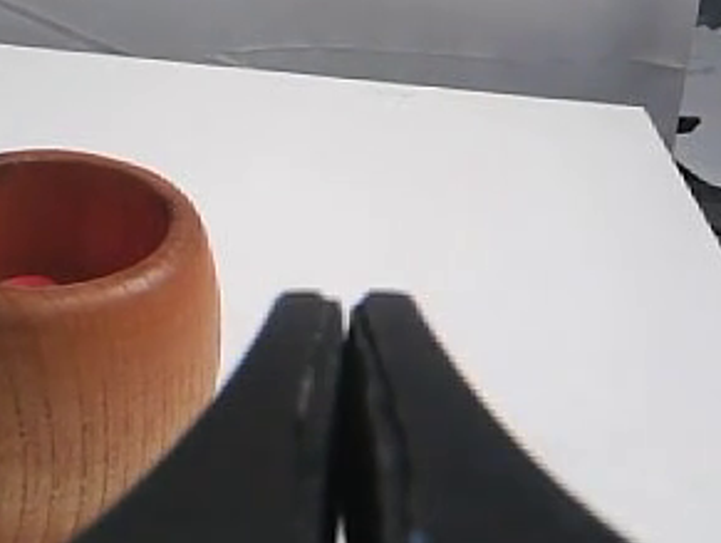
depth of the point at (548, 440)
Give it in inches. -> 18.2
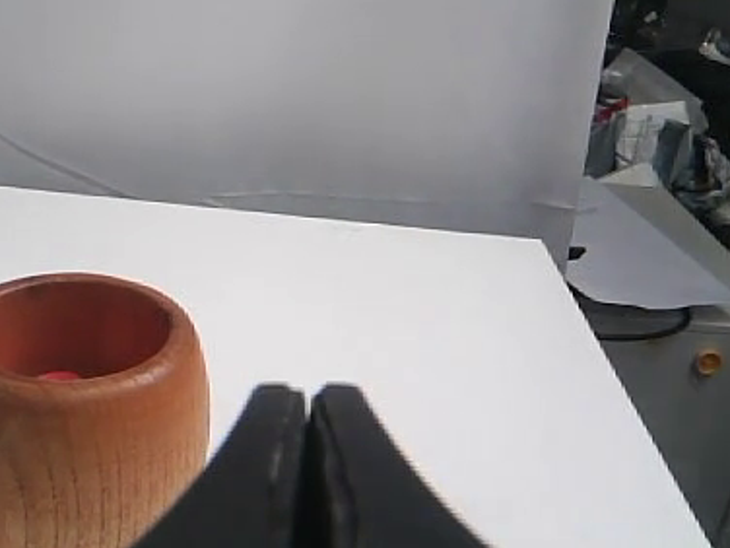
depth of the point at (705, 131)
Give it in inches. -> 103.7
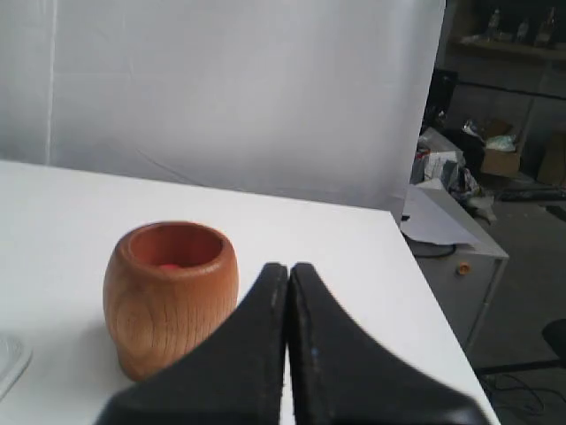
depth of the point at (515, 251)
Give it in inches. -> 95.9
